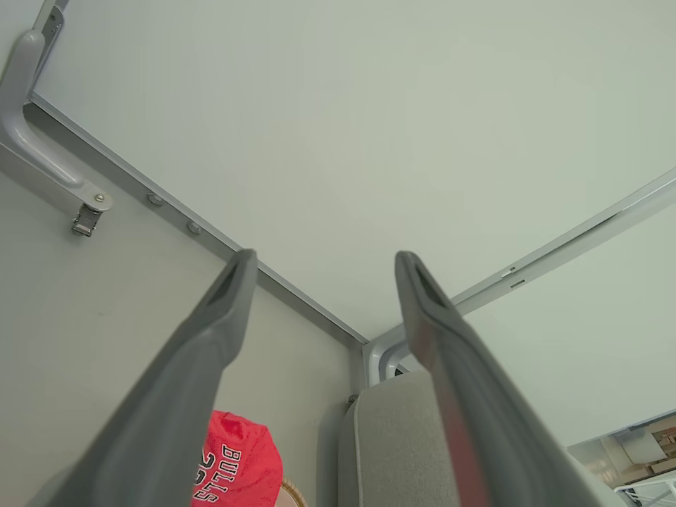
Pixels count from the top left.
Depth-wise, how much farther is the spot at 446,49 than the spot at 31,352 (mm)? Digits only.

104

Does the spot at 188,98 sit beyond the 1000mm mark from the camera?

Nope

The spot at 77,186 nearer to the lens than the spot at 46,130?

Yep

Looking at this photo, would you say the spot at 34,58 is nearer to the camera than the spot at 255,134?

Yep

